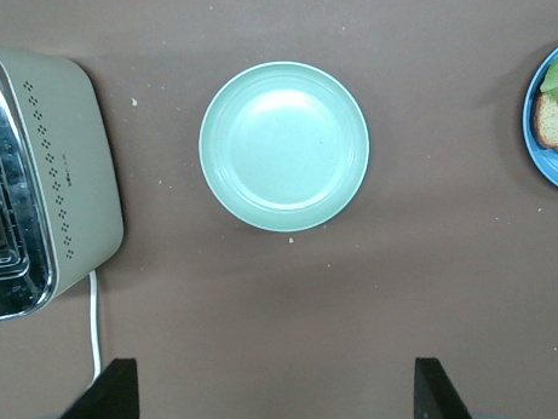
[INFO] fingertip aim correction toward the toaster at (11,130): 24 cm left, 9 cm up
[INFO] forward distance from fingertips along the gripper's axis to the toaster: 23 cm
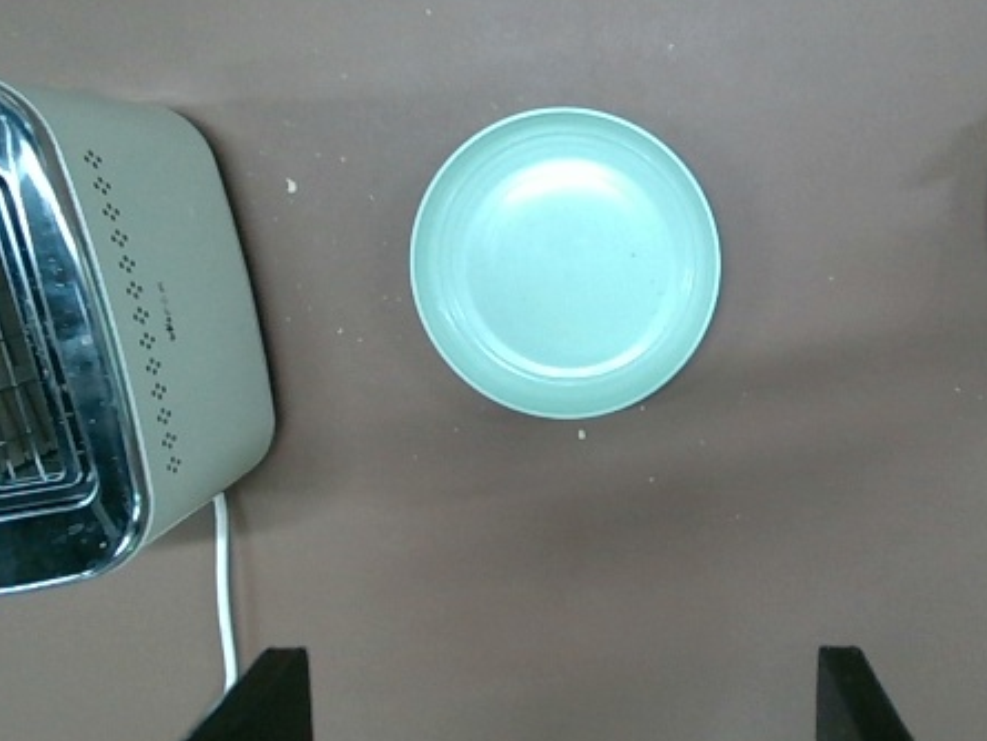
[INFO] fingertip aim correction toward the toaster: 24 cm left, 7 cm up
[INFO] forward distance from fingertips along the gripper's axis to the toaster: 24 cm
